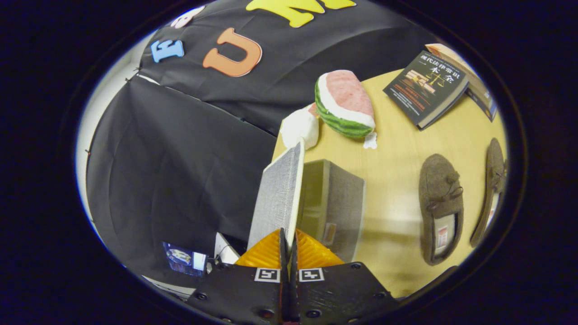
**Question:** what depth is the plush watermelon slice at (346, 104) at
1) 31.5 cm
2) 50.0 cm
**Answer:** 1

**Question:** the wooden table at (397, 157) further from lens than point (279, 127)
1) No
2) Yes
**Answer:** 1

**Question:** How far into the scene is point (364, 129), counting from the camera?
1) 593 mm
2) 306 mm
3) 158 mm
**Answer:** 2

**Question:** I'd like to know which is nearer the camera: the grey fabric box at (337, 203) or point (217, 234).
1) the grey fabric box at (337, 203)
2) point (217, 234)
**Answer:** 1

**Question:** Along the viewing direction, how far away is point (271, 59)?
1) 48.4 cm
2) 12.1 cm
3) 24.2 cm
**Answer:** 1

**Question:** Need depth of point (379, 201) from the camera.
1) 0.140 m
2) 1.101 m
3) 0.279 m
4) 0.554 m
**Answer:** 3

